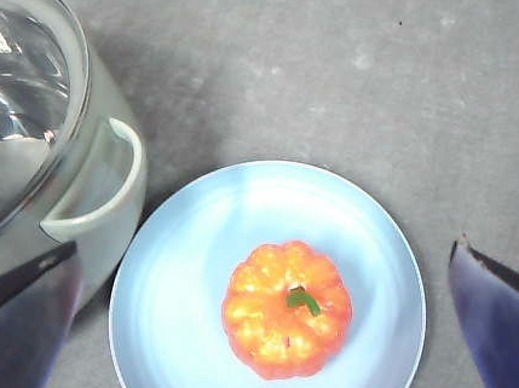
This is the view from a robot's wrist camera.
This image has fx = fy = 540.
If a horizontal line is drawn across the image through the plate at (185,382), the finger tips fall above it.
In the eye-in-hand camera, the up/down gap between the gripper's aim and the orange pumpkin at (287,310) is 124 mm down.
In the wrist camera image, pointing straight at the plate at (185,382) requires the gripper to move down.
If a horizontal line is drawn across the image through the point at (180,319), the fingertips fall above it.
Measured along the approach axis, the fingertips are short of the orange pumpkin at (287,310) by 140 mm.
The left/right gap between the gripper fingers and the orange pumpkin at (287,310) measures 12 mm to the right.
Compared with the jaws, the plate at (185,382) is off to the left.
